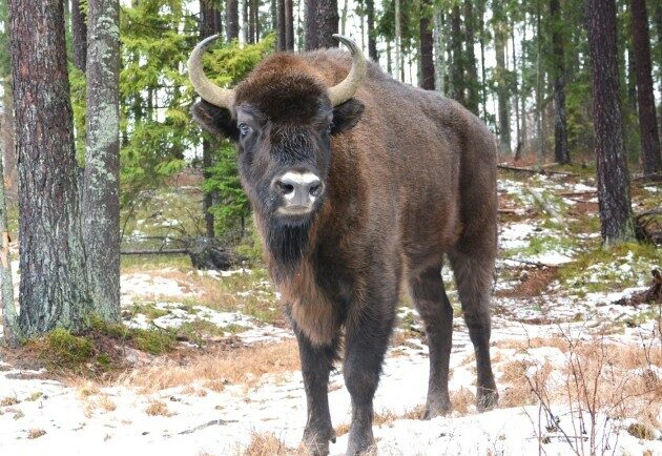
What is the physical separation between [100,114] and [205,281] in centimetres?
558

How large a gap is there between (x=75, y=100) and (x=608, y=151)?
10600mm

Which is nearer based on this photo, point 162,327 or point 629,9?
point 162,327

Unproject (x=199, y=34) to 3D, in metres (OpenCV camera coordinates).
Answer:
(-3.10, -4.55, 16.98)

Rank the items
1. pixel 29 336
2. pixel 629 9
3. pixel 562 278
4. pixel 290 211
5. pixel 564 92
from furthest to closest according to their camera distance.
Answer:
pixel 564 92
pixel 629 9
pixel 562 278
pixel 29 336
pixel 290 211

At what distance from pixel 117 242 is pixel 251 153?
207 inches

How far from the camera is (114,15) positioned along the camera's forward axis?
8773 mm

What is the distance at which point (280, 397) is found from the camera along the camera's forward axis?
21.2 feet

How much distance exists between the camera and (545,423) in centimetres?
386

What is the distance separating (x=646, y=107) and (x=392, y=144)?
19.4 m

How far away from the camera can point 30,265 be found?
772cm

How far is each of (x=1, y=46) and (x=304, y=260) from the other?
3229 centimetres

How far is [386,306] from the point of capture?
4422mm

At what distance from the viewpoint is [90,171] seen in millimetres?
8797

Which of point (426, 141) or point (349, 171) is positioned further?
point (426, 141)

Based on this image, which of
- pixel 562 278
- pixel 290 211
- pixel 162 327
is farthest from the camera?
pixel 562 278

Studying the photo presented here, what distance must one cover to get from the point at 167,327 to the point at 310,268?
18.8ft

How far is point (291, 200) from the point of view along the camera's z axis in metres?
3.79

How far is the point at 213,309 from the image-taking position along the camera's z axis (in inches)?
448

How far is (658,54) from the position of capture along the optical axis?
1055 inches

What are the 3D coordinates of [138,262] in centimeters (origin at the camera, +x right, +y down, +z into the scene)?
(-462, 82, 1733)

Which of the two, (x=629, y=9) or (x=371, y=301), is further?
(x=629, y=9)

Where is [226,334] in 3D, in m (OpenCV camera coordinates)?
(-1.45, 1.48, 10.01)
